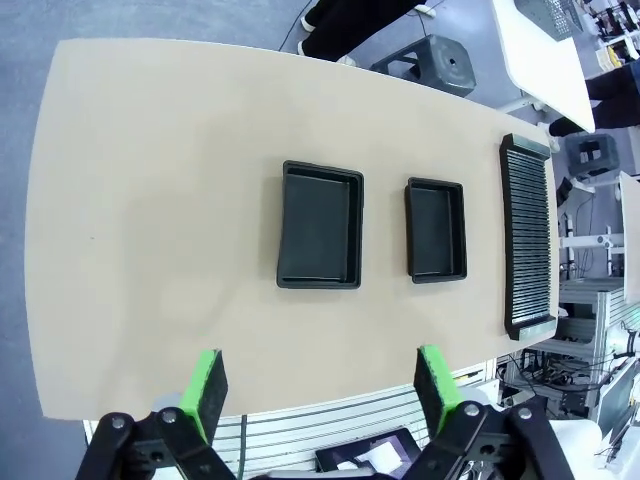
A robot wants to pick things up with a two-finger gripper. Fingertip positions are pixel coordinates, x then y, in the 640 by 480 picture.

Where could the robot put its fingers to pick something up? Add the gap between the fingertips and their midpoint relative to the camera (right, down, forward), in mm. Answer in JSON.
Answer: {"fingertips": [[270, 221], [290, 225]], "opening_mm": 33, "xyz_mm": [-60, -32, 544]}

